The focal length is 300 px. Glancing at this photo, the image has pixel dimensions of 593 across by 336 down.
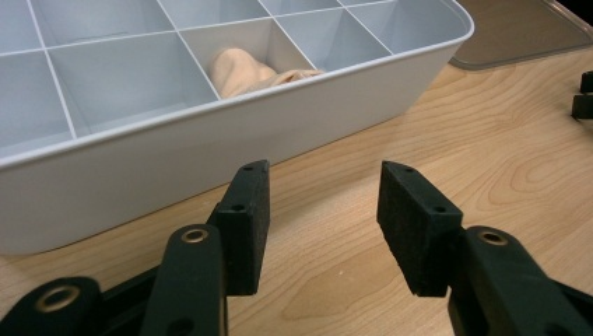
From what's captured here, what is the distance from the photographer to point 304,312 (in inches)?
6.18

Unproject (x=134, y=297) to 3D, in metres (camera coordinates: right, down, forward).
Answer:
(-0.034, 0.027, 0.064)

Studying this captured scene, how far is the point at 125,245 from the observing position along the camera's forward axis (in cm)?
15.6

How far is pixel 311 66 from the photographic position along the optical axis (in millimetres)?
177

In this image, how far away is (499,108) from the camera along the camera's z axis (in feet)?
0.962

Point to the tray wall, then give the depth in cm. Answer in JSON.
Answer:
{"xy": [211, 147], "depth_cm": 14.0}

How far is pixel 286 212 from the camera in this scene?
186 millimetres

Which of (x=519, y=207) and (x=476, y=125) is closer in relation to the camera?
(x=519, y=207)

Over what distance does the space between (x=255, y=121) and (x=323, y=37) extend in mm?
131

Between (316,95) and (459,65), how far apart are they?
243 mm

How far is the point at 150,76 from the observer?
0.589 ft

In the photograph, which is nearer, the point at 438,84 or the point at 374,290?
the point at 374,290

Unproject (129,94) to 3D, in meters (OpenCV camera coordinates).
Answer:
(-0.101, -0.045, 0.182)

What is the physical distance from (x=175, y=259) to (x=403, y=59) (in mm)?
155

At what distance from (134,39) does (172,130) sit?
0.079m

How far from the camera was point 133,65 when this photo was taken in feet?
0.554

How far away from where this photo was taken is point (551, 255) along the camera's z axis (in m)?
0.211

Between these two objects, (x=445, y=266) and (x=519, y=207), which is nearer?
(x=445, y=266)
